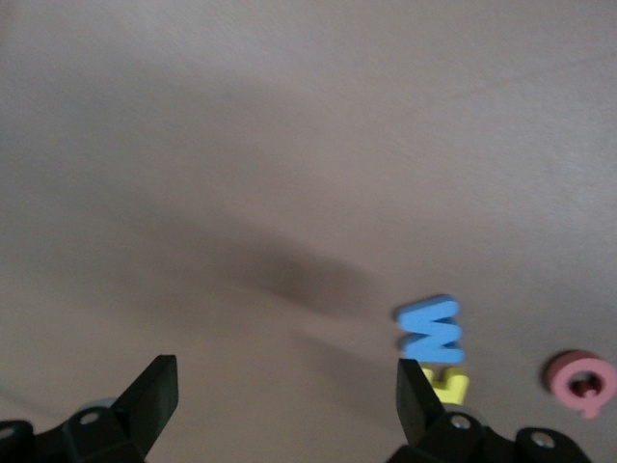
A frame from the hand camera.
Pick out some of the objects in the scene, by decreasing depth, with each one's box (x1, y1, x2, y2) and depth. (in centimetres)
- yellow letter: [422, 367, 469, 405]; 21.6 cm
- blue letter M: [397, 295, 465, 363]; 20.9 cm

